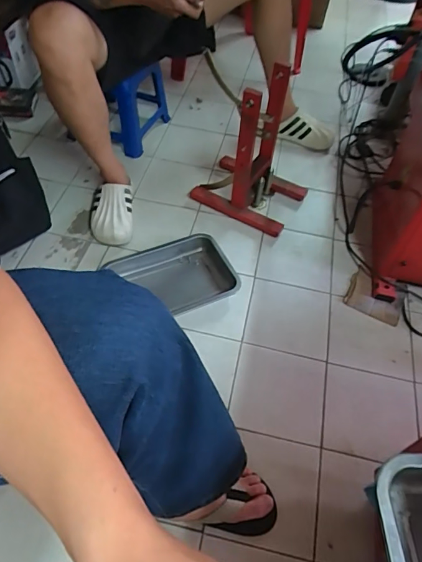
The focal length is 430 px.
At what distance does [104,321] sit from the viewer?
35.8cm

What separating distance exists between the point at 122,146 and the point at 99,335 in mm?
1056

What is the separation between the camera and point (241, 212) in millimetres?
1186

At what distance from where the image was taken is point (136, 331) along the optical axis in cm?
37.5

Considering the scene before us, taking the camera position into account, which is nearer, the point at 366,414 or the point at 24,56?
the point at 366,414

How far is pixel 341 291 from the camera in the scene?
106.7cm

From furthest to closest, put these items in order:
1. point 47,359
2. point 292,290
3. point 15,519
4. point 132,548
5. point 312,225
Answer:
1. point 312,225
2. point 292,290
3. point 15,519
4. point 47,359
5. point 132,548

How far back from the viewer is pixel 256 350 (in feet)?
3.204

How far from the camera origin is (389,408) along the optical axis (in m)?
0.903

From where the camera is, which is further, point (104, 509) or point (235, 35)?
point (235, 35)

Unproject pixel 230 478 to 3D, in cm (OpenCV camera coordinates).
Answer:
(3.2, 32.4, 69.9)

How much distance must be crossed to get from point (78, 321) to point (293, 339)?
713 millimetres

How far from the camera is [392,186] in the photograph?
3.434ft

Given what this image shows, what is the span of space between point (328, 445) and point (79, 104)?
0.838 m

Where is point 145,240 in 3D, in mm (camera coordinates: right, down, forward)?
(-175, -108, 1150)

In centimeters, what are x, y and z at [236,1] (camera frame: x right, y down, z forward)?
(5.8, -64.5, 98.3)

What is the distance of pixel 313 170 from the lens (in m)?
1.329

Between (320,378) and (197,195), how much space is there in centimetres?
60.1

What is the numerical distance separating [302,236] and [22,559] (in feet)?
3.096

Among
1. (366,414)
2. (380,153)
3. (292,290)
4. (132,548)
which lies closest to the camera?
(132,548)

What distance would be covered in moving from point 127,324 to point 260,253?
78.6 cm

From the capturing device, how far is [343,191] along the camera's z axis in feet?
4.161

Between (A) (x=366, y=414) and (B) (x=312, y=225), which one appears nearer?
(A) (x=366, y=414)
